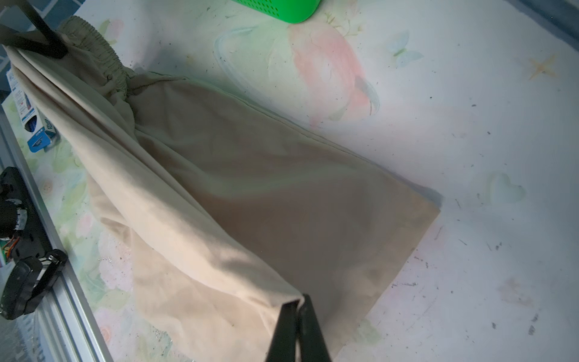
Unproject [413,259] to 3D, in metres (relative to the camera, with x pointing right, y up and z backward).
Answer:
(0.140, -0.078, -0.239)

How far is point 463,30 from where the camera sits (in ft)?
0.826

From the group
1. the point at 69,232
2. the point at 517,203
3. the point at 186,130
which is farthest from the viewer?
the point at 69,232

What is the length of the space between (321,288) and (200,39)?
403 mm

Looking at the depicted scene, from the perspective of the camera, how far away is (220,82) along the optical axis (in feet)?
1.050

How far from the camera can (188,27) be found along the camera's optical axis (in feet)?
1.133

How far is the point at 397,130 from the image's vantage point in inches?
10.10

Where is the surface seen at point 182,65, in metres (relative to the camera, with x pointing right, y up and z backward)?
(-0.186, 0.191, -0.340)

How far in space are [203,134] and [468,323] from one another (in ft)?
1.314

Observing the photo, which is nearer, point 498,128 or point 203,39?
point 498,128

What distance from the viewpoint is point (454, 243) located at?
232 millimetres

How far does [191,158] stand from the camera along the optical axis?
305 mm

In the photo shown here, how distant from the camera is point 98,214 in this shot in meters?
0.333

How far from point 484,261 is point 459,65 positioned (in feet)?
0.712

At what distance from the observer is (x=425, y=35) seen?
26.1 centimetres

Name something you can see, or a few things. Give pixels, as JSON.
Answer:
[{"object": "beige shorts", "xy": [251, 187]}]

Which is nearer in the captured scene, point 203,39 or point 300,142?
point 300,142

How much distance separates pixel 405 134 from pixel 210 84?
292mm
